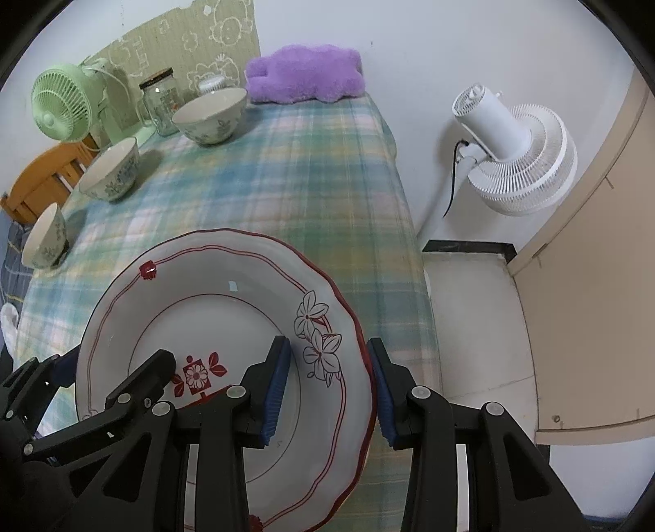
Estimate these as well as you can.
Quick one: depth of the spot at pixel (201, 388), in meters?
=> 0.122 m
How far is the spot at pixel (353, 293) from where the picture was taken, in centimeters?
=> 21.9 cm
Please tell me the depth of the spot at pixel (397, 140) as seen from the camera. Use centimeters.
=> 57.4 cm
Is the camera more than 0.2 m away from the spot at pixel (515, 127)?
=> yes
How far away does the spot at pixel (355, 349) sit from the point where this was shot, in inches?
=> 4.1 in
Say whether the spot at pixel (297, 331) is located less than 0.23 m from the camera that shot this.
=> yes
